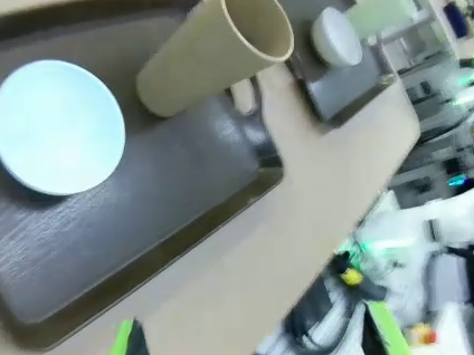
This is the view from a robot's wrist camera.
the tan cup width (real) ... 3.0 inches
